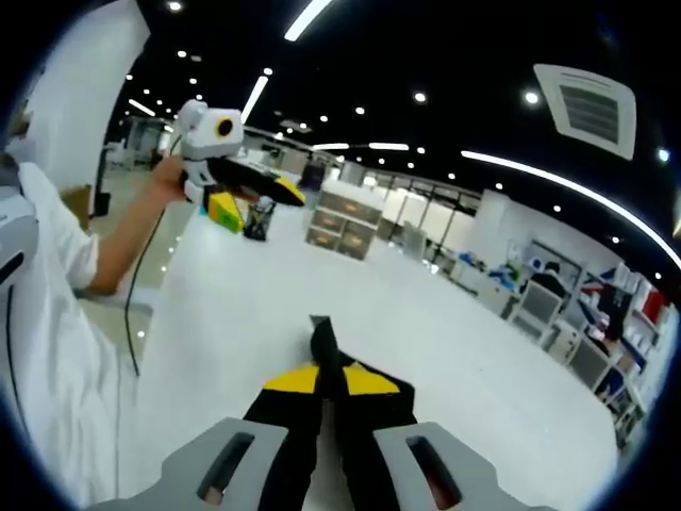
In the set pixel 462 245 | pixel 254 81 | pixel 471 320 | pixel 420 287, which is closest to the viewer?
pixel 471 320

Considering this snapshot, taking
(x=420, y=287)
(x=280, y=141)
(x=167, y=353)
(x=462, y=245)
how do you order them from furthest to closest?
(x=280, y=141), (x=462, y=245), (x=420, y=287), (x=167, y=353)

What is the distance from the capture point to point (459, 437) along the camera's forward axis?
0.677ft

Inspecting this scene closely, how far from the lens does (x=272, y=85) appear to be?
11.104ft

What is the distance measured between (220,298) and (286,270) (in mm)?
219

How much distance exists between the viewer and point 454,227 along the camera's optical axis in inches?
201.70

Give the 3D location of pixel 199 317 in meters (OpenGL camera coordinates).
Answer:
(-0.198, -0.079, -0.280)

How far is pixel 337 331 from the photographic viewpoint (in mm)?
383

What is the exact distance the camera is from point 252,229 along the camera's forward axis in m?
0.669

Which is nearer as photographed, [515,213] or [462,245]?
[515,213]

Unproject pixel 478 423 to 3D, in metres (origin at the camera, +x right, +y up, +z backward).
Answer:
(0.224, -0.250, -0.233)

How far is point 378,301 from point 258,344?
34.9cm

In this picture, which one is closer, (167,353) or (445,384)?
(167,353)

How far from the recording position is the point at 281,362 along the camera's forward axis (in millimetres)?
270

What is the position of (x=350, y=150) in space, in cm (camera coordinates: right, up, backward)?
(42.3, 313.5, -568.9)

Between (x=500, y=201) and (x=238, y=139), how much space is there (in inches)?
218.89

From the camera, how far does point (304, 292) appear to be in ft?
1.570

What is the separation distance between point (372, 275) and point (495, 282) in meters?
2.305

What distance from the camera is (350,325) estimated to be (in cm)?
41.7

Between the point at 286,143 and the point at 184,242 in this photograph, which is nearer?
the point at 184,242

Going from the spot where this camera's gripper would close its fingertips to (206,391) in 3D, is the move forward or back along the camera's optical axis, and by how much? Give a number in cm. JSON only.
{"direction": "forward", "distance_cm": 5.5}

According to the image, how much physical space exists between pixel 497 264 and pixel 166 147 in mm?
9620

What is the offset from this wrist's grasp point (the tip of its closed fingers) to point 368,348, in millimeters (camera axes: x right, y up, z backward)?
(46, -89, -235)

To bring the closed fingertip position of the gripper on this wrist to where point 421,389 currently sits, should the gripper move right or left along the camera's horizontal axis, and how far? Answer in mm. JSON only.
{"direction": "right", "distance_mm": 124}

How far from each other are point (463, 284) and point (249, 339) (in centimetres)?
518.7

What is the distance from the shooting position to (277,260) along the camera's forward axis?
1.923 ft

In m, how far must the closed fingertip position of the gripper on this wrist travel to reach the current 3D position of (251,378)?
0.167
